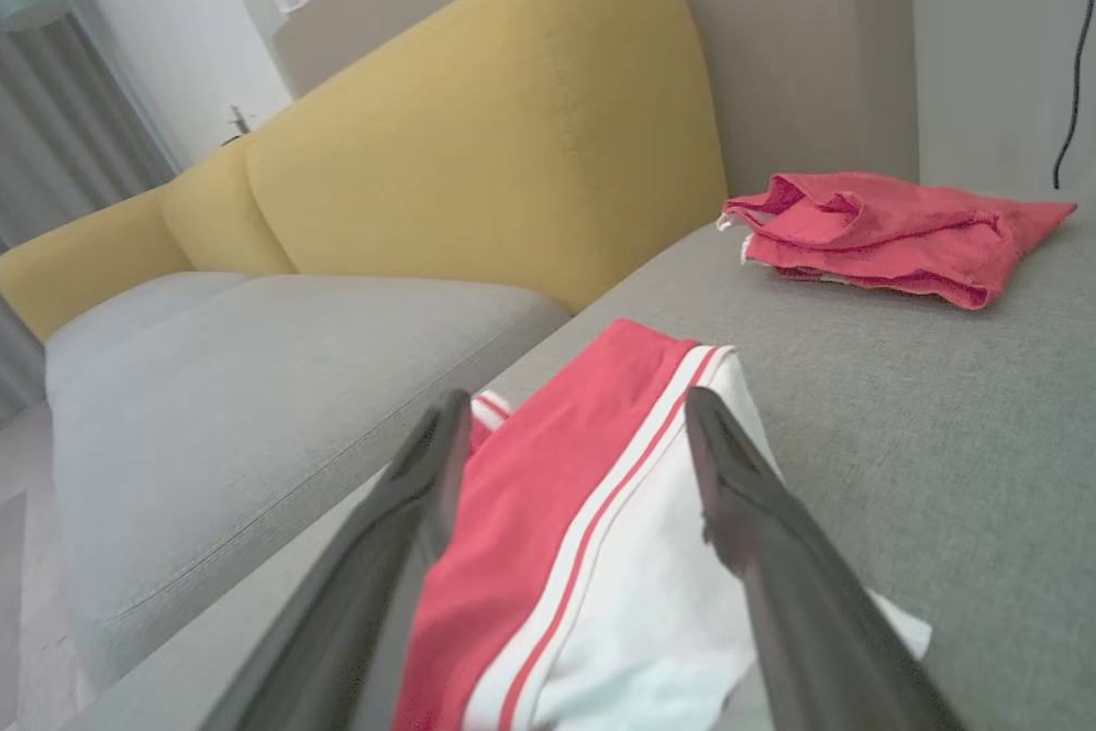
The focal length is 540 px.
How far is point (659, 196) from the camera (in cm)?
66.6
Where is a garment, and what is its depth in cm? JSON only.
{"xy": [863, 230], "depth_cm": 31.4}
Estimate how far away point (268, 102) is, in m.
1.693
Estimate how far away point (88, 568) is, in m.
0.433
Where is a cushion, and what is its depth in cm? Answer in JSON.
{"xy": [237, 400], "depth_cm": 58.7}
